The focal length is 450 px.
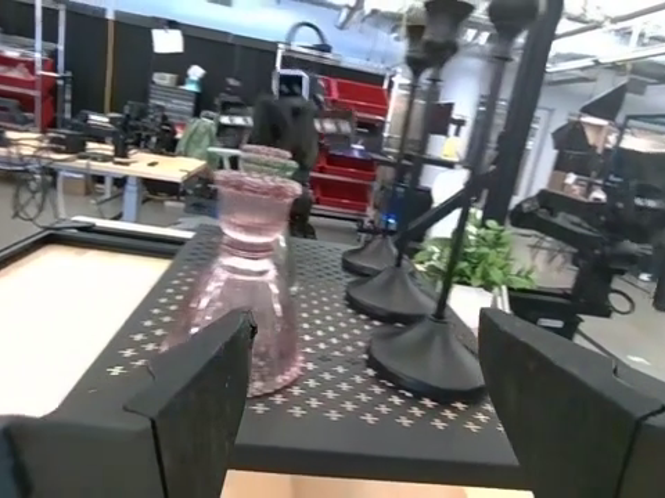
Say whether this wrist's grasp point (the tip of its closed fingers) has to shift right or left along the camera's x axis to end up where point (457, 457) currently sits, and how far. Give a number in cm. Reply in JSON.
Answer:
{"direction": "right", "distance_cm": 4.2}

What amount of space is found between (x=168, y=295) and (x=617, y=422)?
261mm

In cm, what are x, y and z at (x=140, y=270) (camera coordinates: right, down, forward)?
(-28.9, 3.2, 66.8)

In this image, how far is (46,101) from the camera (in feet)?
13.58

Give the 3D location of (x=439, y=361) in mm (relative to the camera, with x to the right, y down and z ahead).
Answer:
(54, 57, 226)

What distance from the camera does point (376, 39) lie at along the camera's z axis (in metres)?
4.74

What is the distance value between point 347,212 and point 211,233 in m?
4.27

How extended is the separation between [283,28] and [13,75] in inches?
99.93

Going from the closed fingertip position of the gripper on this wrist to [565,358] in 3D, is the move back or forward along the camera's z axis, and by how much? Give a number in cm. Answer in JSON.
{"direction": "back", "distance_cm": 3.3}

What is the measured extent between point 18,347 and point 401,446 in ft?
1.35

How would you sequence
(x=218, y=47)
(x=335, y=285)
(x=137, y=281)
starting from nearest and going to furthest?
(x=335, y=285) < (x=137, y=281) < (x=218, y=47)

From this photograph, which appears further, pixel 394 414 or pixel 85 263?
pixel 85 263

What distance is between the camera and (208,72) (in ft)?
14.34

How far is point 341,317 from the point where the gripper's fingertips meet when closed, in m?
0.19

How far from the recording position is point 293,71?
68.1cm

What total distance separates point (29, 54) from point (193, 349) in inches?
200.39

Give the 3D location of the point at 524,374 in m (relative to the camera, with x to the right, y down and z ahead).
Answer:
(0.037, 0.024, 0.086)

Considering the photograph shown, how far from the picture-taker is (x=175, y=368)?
72mm

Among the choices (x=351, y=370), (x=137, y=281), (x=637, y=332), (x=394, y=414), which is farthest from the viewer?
(x=637, y=332)

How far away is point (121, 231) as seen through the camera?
78.4cm

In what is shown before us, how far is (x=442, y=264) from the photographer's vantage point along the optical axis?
63.4 centimetres

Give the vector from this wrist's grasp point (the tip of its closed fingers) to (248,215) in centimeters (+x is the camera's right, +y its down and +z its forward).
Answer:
(-4.5, -3.5, 8.5)

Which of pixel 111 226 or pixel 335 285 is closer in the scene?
pixel 335 285

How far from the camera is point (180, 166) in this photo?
2178mm

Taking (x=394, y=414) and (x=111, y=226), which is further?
(x=111, y=226)

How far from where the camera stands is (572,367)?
0.07 meters

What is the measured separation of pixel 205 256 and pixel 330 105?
331 millimetres
